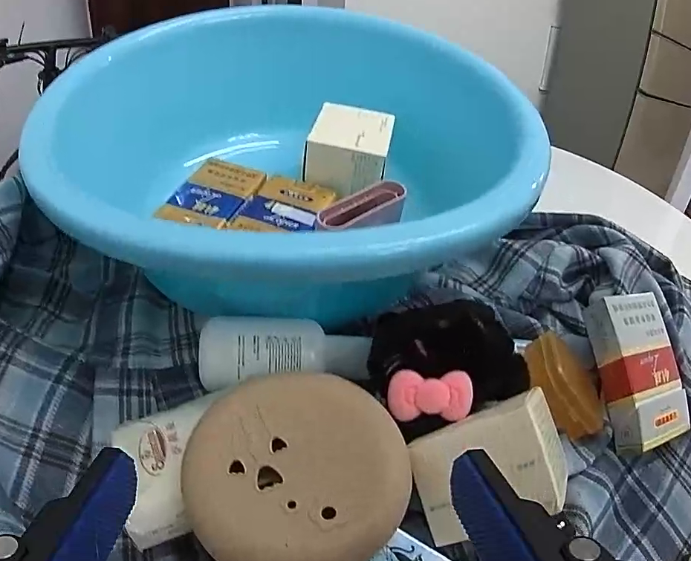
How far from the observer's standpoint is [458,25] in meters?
1.512

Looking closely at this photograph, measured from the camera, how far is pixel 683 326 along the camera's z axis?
0.839 feet

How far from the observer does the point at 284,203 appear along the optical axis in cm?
30.9

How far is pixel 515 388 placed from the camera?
186 millimetres

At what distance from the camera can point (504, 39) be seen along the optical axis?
5.236ft

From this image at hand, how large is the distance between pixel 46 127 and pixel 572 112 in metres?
1.968

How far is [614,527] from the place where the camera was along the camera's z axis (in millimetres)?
181

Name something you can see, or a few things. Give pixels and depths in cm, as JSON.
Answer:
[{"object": "round tan compact", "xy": [295, 486], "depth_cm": 14.1}, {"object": "amber soap", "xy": [566, 386], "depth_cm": 20.4}, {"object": "blue basin", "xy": [287, 267], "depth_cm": 15.0}, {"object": "pink bow", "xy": [432, 395], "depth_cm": 17.0}, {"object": "pink case", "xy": [362, 205], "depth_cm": 26.3}, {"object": "white bottle", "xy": [265, 352], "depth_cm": 20.6}]

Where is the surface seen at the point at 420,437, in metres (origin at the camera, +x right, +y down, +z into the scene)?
(0.030, 0.060, 0.169)

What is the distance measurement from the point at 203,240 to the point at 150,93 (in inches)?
8.82

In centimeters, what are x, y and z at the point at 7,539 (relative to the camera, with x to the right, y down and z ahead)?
(-6.4, 4.8, 5.9)

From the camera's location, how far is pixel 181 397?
0.217 m

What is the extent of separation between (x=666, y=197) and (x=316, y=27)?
2.203 metres

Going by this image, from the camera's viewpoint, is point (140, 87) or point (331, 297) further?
point (140, 87)

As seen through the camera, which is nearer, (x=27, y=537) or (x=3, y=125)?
(x=27, y=537)

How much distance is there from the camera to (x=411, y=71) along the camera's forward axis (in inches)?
13.08

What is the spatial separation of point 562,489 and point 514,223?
0.357 feet

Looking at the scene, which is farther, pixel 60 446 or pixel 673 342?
pixel 673 342
